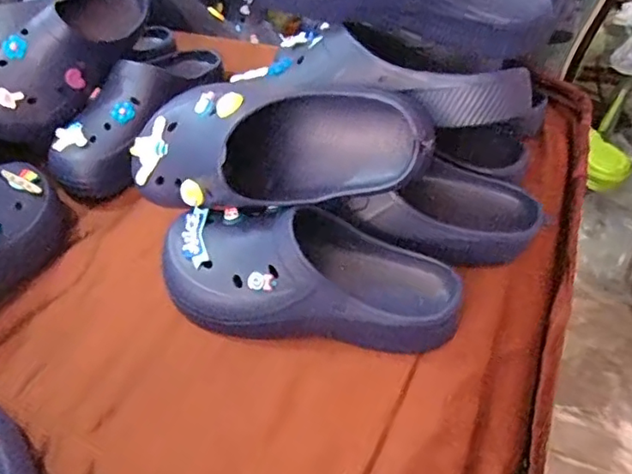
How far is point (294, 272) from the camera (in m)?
0.442
